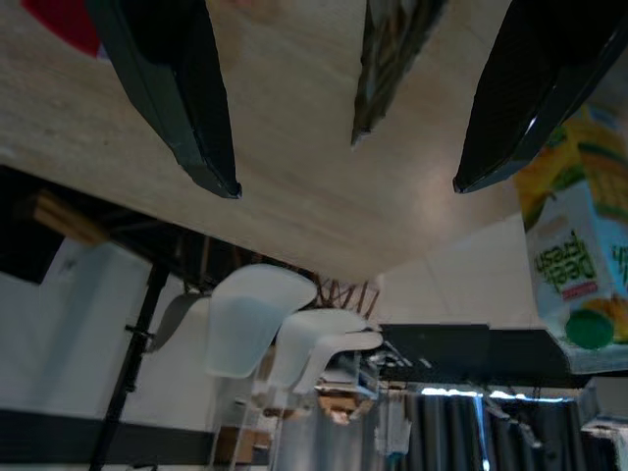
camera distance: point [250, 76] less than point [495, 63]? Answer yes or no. no
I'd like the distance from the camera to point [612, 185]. approx. 30.9 centimetres
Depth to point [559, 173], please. approx. 32.9 centimetres
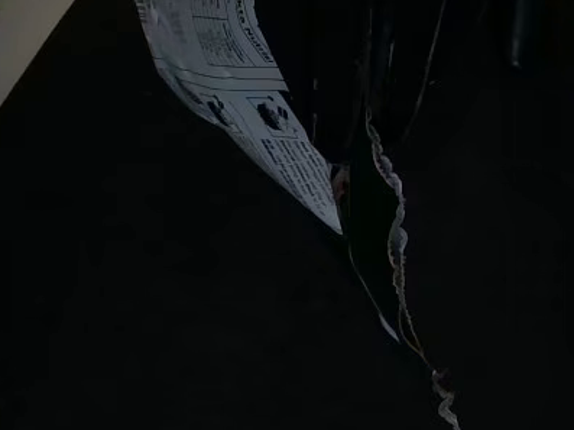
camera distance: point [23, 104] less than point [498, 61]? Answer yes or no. yes
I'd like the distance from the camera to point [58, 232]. approx. 61.2 centimetres
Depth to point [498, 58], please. approx. 64.9 centimetres
